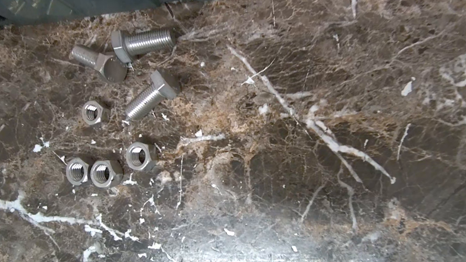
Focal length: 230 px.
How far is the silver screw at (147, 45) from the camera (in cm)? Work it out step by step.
True span ≈ 5.1 cm
Edge pixels: (112, 46), (174, 45)
Apparent span = √((174 - 112)² + (46 - 45)²) = 62 px
Distance = focal length × true span / apparent span = 230 × 5.1 / 62 = 18.9 cm
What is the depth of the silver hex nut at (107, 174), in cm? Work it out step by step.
True span ≈ 2.9 cm
Edge pixels: (90, 174), (123, 174)
Apparent span = 123 - 90 = 33 px
Distance = focal length × true span / apparent span = 230 × 2.9 / 33 = 20.2 cm
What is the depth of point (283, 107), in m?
0.19
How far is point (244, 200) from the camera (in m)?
0.20
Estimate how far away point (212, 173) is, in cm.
20.4
